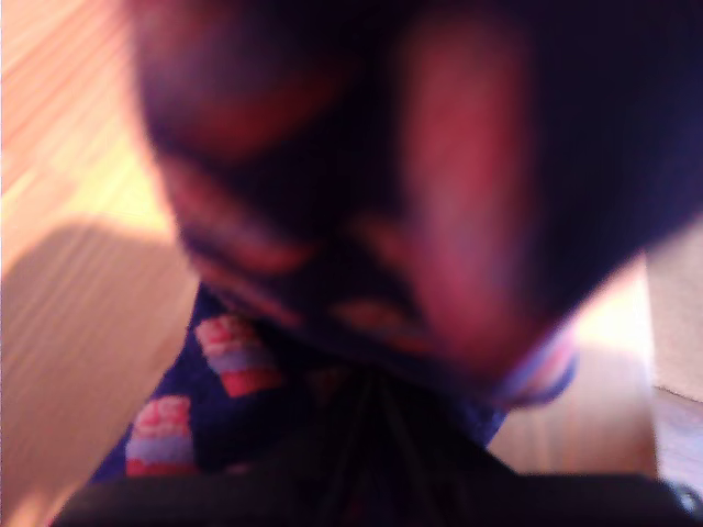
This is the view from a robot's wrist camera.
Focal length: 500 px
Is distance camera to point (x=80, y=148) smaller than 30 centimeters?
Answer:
yes
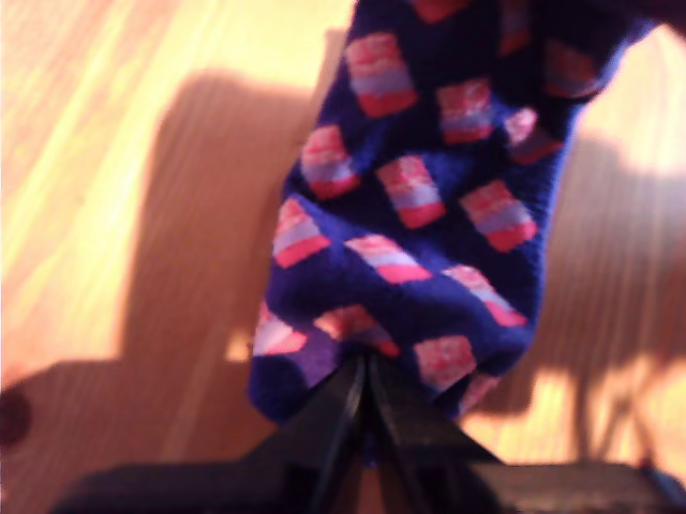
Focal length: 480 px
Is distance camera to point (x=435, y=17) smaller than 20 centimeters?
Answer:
yes
